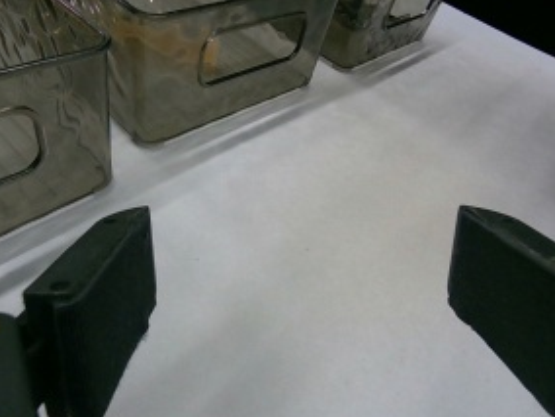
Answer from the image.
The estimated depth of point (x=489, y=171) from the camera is 29.8 centimeters.
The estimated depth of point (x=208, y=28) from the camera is 20.3 centimeters.
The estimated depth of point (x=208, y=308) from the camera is 17.8 centimeters.
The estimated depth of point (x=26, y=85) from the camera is 13.9 centimeters.
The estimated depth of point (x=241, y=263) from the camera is 19.7 centimeters.
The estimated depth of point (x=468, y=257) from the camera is 9.4 centimeters.
